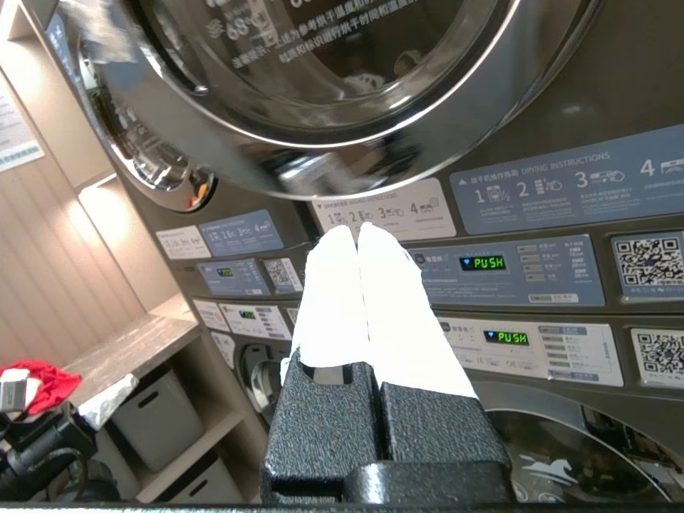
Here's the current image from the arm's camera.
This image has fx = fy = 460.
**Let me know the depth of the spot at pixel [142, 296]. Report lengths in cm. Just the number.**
195

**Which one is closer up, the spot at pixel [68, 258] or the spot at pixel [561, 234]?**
spot at pixel [561, 234]

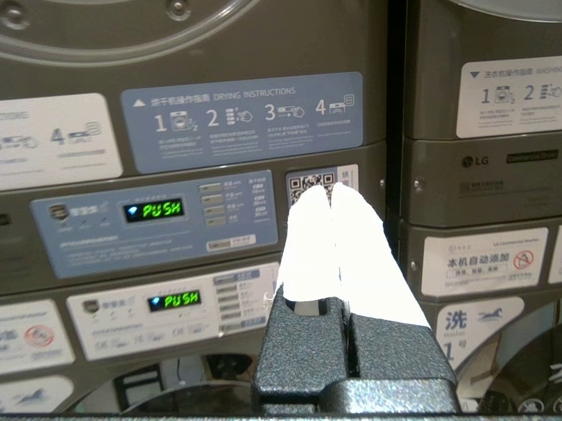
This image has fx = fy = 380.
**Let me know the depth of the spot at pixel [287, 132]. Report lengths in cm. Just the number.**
47

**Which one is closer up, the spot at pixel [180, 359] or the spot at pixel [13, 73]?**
spot at pixel [13, 73]

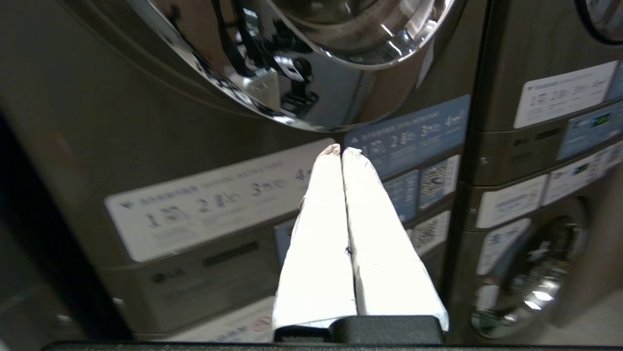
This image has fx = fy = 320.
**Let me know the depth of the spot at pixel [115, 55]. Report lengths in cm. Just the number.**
29

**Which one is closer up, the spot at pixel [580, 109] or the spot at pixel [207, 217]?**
spot at pixel [207, 217]

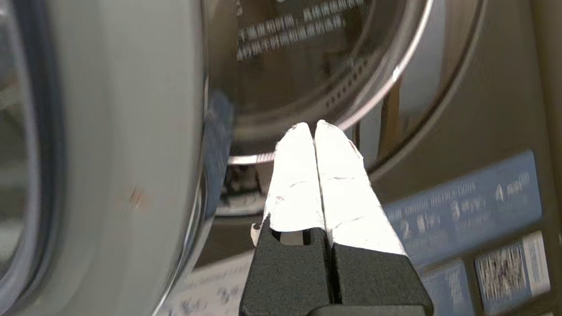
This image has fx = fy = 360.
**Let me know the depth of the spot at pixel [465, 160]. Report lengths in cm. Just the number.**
44

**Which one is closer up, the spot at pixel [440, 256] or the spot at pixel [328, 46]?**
spot at pixel [328, 46]

